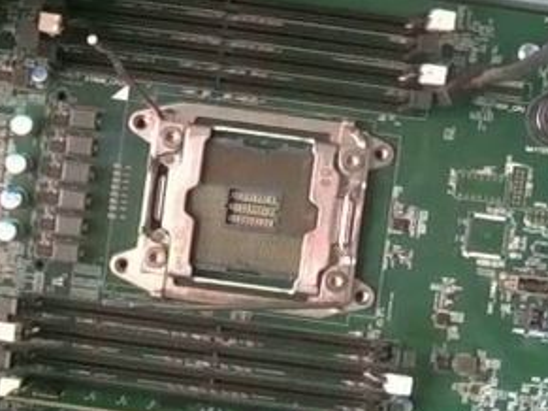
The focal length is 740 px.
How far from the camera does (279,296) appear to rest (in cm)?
29.1

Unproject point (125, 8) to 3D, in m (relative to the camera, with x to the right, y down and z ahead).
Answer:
(-0.058, -0.077, 0.288)

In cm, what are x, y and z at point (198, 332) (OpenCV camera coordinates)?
(-3.0, 5.0, 28.8)

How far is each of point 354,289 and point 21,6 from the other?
17.2cm

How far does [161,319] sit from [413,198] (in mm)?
110

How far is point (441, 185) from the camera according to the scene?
0.988 ft

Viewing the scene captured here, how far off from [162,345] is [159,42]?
0.387 ft

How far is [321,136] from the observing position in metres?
0.29

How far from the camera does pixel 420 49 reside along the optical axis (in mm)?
284

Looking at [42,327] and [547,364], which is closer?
[42,327]

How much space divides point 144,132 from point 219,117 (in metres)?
0.03

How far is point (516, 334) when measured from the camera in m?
0.30

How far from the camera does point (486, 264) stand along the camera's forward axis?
302 millimetres

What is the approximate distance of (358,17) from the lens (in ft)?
0.97

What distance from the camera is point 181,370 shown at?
285 millimetres

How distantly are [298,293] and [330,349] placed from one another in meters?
0.03

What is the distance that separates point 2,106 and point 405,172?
0.16 m

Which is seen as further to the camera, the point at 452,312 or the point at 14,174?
the point at 452,312

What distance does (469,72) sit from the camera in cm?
27.8

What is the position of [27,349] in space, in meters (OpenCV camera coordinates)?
(-0.096, 0.056, 0.277)
